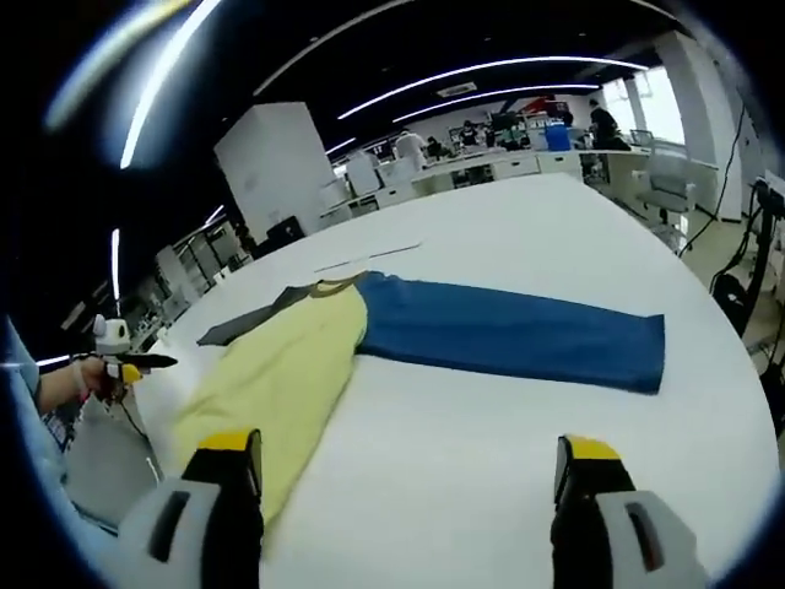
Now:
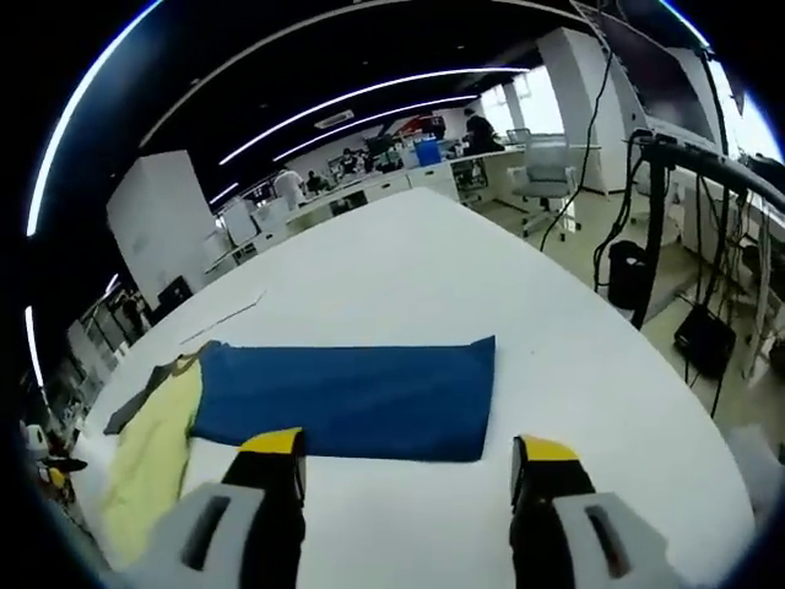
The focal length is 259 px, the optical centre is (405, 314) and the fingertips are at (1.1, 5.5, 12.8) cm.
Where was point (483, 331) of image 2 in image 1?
[649, 311]
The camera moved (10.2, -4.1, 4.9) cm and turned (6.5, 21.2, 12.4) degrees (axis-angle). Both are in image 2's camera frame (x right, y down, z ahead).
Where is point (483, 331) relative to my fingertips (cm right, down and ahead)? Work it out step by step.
Match in image 1: (649, 311)
Lens distortion: too large to triangulate
Estimated depth ≈ 19.6 cm
Right of the camera ≈ 6.1 cm
Down from the camera ≈ 1.4 cm
From the fingertips = (right, down, depth) - fingertips = (6.1, 1.4, 19.6) - (1.1, 5.5, 12.8) = (5.0, -4.1, 6.8) cm
Between the fingers? no
